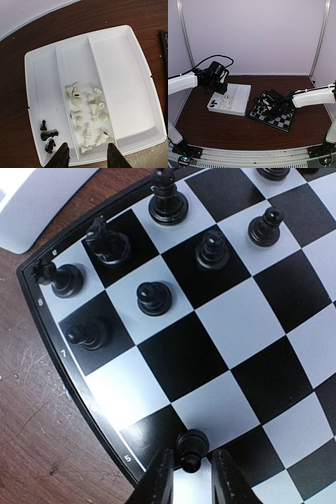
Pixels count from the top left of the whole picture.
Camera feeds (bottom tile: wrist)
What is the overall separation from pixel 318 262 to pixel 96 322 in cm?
11.4

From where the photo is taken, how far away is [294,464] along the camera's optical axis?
0.100 metres

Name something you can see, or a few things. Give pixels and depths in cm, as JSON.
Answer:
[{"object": "black pawn", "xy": [191, 444], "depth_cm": 9.9}]

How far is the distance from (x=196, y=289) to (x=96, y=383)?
0.217 feet

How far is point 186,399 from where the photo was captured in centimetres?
10.8

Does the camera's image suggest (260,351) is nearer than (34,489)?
Yes

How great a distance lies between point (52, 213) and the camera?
0.422 ft

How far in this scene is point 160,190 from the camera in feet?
0.276

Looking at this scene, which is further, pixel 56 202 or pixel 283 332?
pixel 56 202

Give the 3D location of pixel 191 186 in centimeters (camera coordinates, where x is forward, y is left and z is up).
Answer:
(10.6, -1.1, 7.8)

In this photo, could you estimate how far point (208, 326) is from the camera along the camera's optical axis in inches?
4.17

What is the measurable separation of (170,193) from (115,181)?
67 millimetres

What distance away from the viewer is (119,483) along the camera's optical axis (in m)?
0.129

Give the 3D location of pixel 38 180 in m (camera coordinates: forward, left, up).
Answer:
(0.100, 0.075, 0.085)

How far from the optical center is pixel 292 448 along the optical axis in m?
0.101

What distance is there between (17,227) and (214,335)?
0.129 meters

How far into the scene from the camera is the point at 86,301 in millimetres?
113
